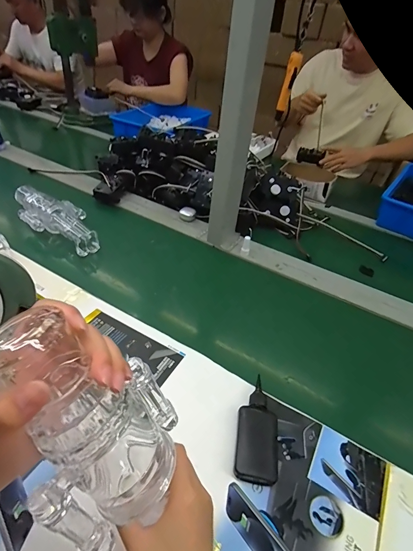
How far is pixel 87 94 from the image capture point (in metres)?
1.405

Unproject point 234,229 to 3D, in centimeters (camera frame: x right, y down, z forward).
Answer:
(7.3, -12.1, 84.8)

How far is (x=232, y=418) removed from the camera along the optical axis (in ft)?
1.493

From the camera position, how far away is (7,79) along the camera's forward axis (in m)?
1.773

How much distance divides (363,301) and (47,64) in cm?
213.5

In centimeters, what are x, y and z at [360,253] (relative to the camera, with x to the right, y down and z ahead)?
(47.2, -6.6, 98.2)

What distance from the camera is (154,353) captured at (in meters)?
0.534

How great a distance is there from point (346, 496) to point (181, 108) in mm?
1614

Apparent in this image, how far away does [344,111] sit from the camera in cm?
132.3

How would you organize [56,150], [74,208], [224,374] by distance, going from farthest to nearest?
1. [56,150]
2. [74,208]
3. [224,374]

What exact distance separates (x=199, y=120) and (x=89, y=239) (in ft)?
2.953

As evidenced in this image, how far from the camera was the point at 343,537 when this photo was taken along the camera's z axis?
37.2cm

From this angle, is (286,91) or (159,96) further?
(159,96)

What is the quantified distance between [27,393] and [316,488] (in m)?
0.390

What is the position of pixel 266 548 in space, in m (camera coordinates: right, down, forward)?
(0.067, 0.305, 0.357)

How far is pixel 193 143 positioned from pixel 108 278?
19.81 inches

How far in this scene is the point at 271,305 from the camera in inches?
39.80

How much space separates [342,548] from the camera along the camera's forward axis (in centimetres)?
36.5

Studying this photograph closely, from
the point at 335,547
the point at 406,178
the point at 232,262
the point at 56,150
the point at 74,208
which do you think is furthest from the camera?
the point at 56,150

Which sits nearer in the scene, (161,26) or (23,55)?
(161,26)

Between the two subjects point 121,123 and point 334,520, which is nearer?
point 334,520

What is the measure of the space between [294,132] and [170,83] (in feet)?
2.022

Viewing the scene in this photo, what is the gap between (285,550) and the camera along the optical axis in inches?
14.06
